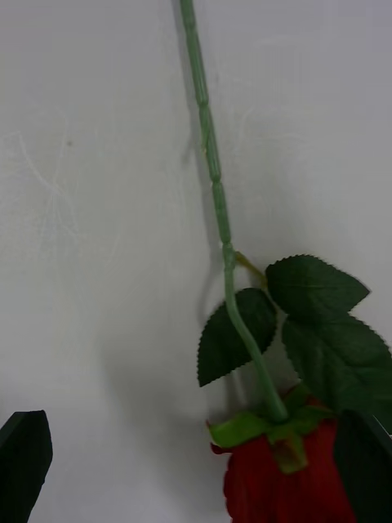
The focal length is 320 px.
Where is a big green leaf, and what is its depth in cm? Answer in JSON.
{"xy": [304, 288], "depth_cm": 16.1}
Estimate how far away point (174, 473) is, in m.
0.18
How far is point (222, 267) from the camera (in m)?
0.17
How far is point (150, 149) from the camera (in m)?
0.15
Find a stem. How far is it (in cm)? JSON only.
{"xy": [277, 409], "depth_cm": 17.5}
